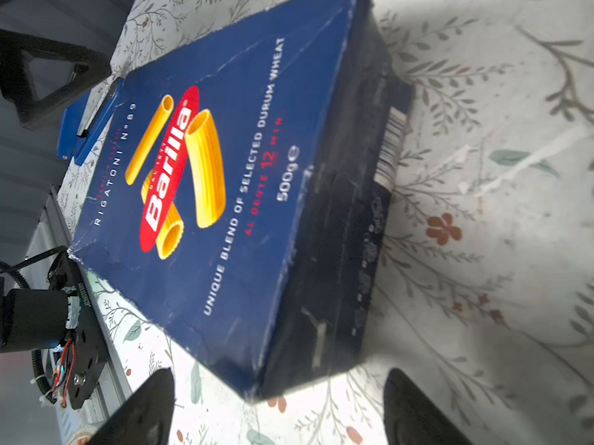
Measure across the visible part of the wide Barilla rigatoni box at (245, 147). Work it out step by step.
Physical size ≈ 13.7 cm
Edge pixels: (201, 363), (275, 7)
Size in pixels = √((275 − 201)² + (363 − 7)²) = 364 px
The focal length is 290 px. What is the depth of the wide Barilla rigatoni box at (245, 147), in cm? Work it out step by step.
Depth = focal length × physical size ÷ size in pixels = 290 × 13.7 ÷ 364 = 10.9 cm
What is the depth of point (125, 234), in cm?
16.6
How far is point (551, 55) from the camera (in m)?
0.119
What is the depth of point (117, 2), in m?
0.495
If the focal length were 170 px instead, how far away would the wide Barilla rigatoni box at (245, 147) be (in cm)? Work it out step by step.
Depth = focal length × physical size ÷ size in pixels = 170 × 13.7 ÷ 364 = 6.4 cm
